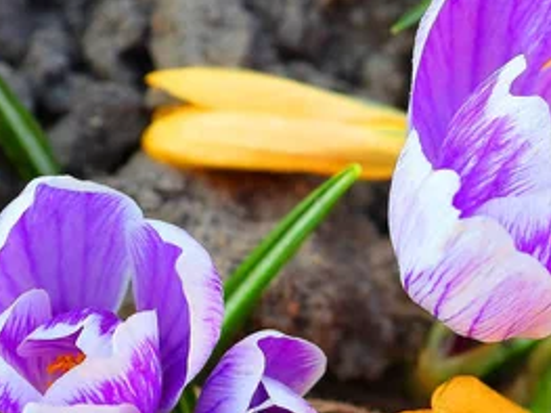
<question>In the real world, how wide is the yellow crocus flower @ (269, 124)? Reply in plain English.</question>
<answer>Measured across, the yellow crocus flower @ (269, 124) comes to 15 mm.</answer>
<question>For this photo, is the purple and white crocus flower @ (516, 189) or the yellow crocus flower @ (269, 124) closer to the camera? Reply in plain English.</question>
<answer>Of the purple and white crocus flower @ (516, 189) and the yellow crocus flower @ (269, 124), the one in front from the camera's view is the purple and white crocus flower.</answer>
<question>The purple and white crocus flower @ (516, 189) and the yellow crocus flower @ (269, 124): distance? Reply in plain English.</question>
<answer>The purple and white crocus flower @ (516, 189) and the yellow crocus flower @ (269, 124) are 84 mm apart.</answer>
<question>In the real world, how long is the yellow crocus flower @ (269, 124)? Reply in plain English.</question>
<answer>The maximum extent of the yellow crocus flower @ (269, 124) is roughly 39 mm.</answer>
